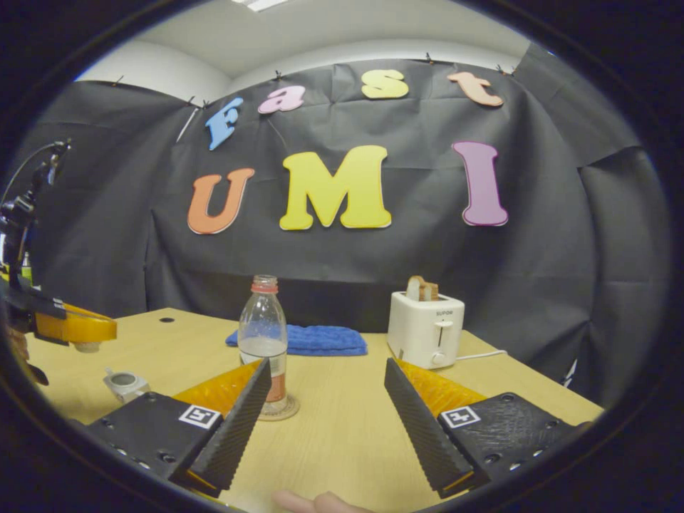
Work out how far point x=376, y=343 is from the camera's viewpoint. [m] Answer in a sentence. It's about 0.607 m away.
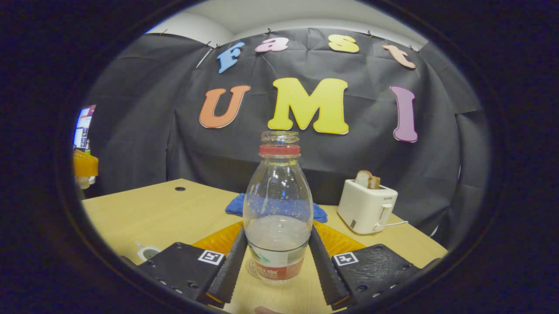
Work out how far point x=327, y=260 is from the camera's viewpoint. [m] Answer in a sentence. It's about 0.064 m away.
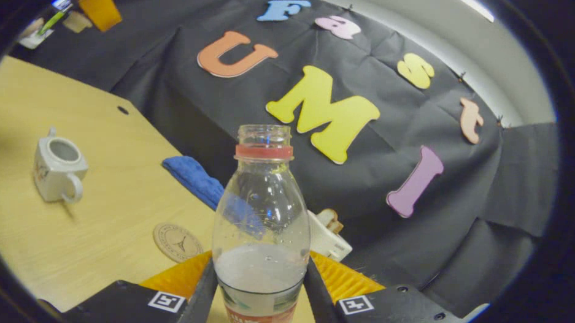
Work out how far the coaster at x=177, y=242 is from the camera's viewpoint. [m] Answer in a sentence. It's about 0.253 m away.
